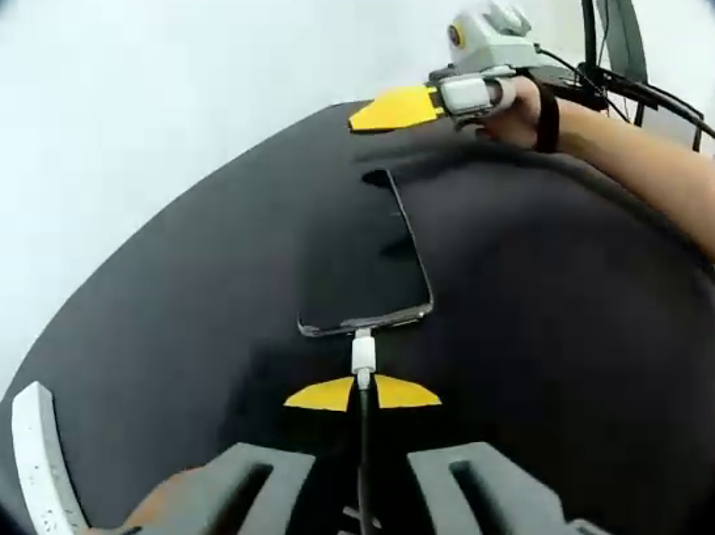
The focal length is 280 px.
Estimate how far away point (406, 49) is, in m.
0.711
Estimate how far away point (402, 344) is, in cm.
13.5
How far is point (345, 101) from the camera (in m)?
0.607
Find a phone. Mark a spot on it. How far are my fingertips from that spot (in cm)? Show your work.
Where the fingertips would meet: pixel (353, 363), depth ≈ 12.4 cm
Phone: pixel (363, 276), depth ≈ 17.2 cm
Forward = object depth − fingertip depth = 17.2 − 12.4 = 4.8 cm
Right of the fingertips ≈ 0.6 cm
Down from the fingertips ≈ -3.8 cm
Distance = √(forward² + right² + down²) = √(4.8² + 0.6² + (-3.8)²) = 6.2 cm
